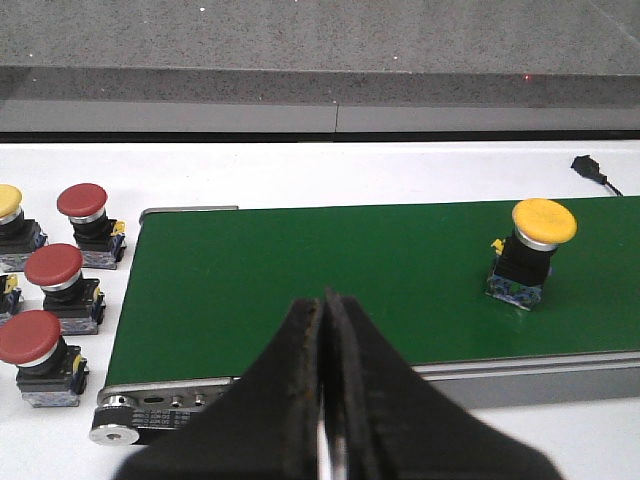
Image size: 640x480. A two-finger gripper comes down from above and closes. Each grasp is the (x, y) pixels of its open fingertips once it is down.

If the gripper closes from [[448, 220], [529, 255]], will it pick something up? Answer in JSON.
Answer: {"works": false, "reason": "finger_hits_object"}

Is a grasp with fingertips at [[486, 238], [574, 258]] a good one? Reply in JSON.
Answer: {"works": true}

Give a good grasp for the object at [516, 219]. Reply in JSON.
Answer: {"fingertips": [[487, 228], [575, 267]]}

